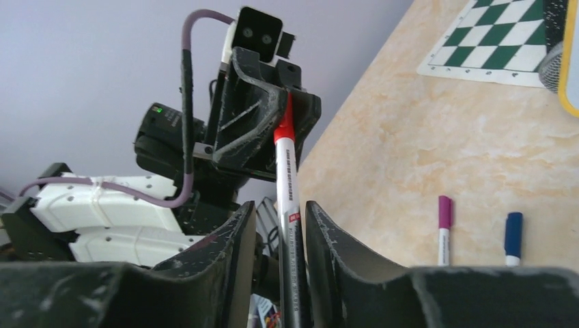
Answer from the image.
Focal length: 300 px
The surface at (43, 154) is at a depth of 621 mm.
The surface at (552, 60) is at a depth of 275 mm.
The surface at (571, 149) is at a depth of 268 mm.
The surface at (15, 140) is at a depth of 599 mm.
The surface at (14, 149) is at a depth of 603 mm.
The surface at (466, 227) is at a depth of 311 mm.
